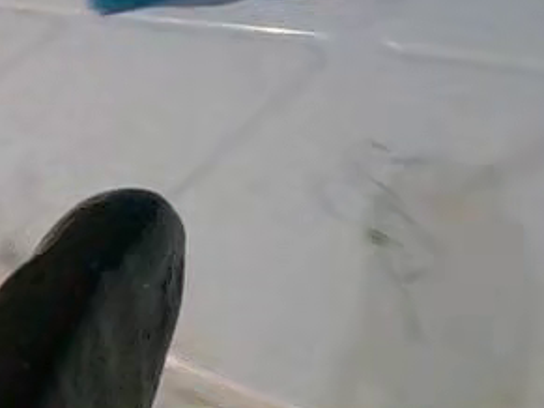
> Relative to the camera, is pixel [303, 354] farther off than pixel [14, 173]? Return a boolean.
false
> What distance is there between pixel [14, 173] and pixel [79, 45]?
60 mm
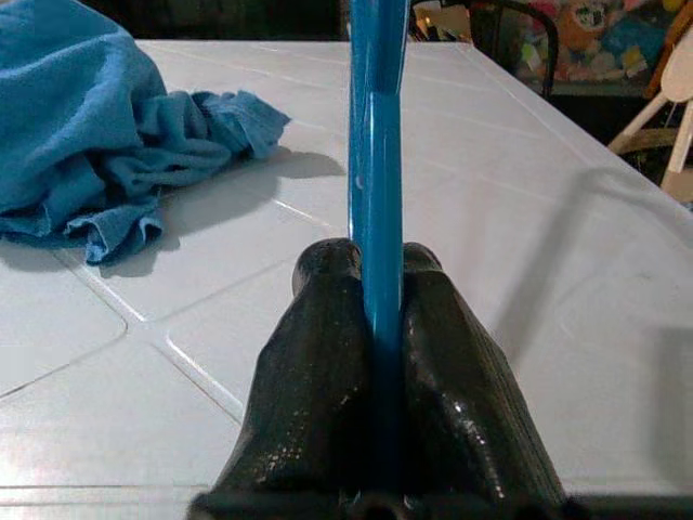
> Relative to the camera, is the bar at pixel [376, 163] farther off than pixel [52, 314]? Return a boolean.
false
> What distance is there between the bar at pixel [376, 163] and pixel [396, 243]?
15 mm
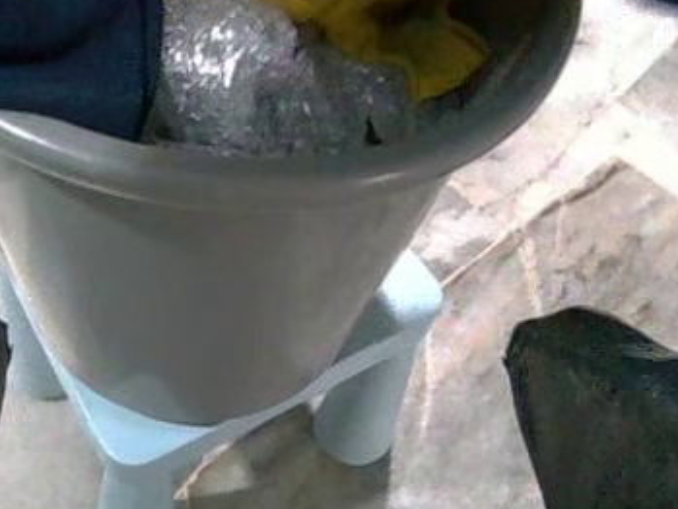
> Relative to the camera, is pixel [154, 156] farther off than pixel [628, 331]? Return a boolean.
true
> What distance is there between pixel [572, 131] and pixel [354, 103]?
931 mm
